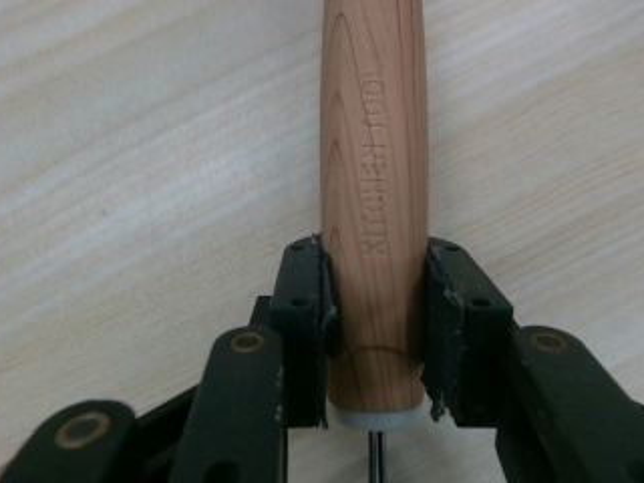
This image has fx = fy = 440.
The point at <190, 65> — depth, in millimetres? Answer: 126mm
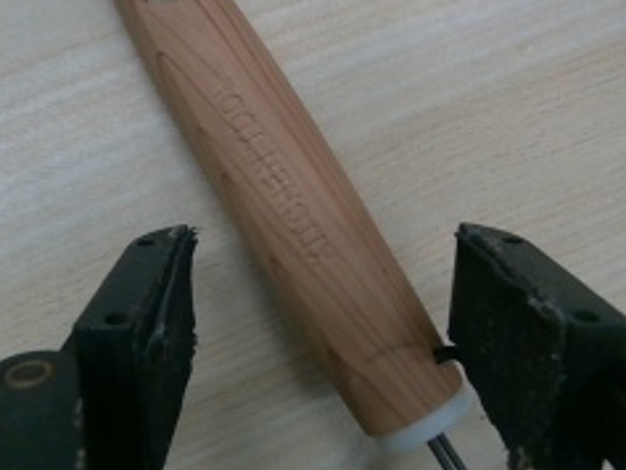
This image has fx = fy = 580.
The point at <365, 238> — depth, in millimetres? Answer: 117mm
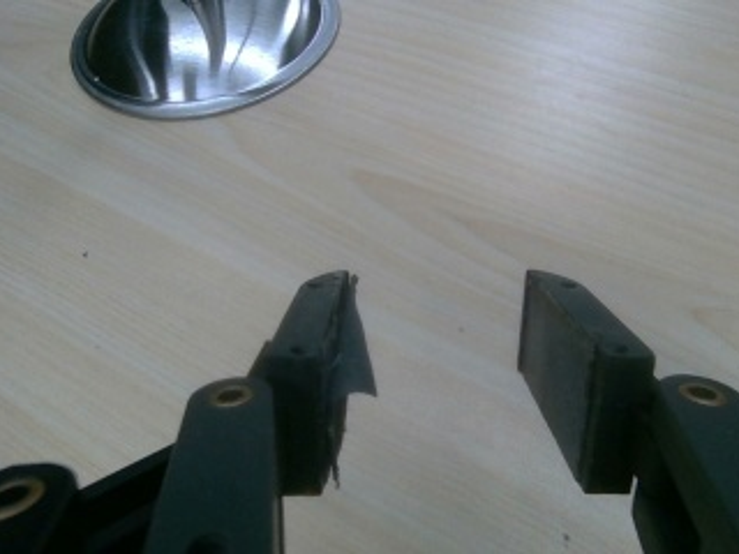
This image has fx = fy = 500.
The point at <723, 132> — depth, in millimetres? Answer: 218mm
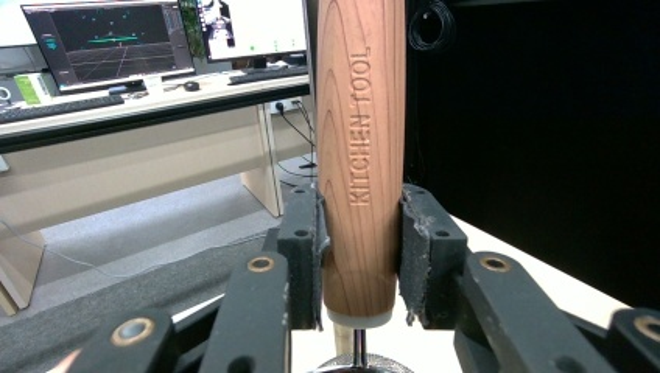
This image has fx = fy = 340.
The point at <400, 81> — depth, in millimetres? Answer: 92mm
